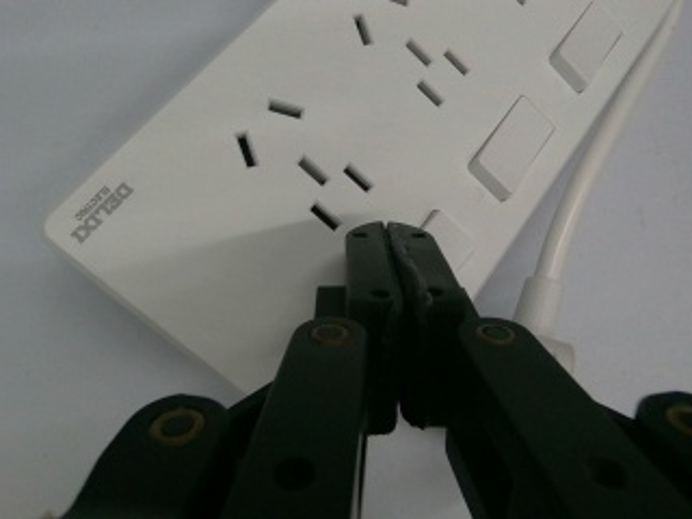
Of the two, the surface at (267, 431) and the surface at (18, 50), the farther is the surface at (18, 50).
The camera is separated from the surface at (14, 122) by 115 millimetres.
Measured from the camera, the surface at (76, 312) sits behind the surface at (394, 308) by 41 millimetres.
The range from the camera to the surface at (569, 122) is 133 millimetres.
The surface at (107, 46) has a depth from the camera of 123 millimetres.
